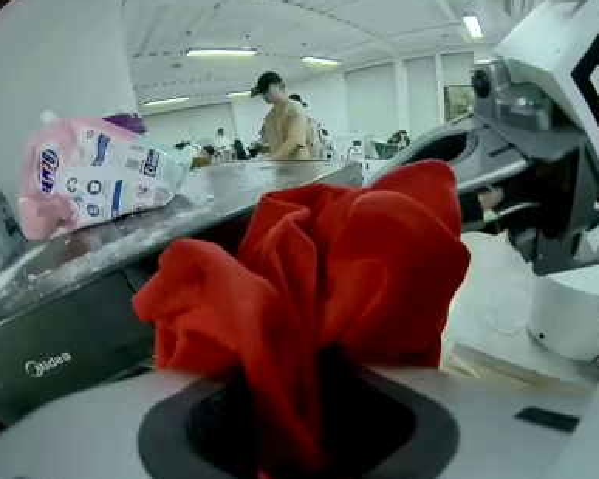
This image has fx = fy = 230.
Who is nearer to the camera, the spot at pixel [215, 237] or the spot at pixel [359, 258]?
(A) the spot at pixel [215, 237]
(B) the spot at pixel [359, 258]
B
What's the distance from my viewpoint to the spot at pixel [78, 183]?
(A) 13.4 cm
(B) 79.1 cm
(C) 24.2 cm
(D) 43.8 cm
C
What depth would a depth sensor at the camera report for the spot at pixel [437, 293]?
(A) 20.2 cm
(B) 10.0 cm
(C) 40.9 cm
(D) 4.9 cm
B
Pick the nearer of the spot at pixel [393, 53] and the spot at pixel [79, 251].
(A) the spot at pixel [393, 53]
(B) the spot at pixel [79, 251]
B
Length of the straight line joining the spot at pixel [393, 53] and the spot at pixel [359, 258]?
(A) 316.5 cm
(B) 1122.5 cm
(C) 168.1 cm
(D) 596.0 cm
D
Please tell me the depth of the spot at pixel [421, 127] as seen from the camera.
(A) 459.1 cm
(B) 942.6 cm
(C) 1935.0 cm
A
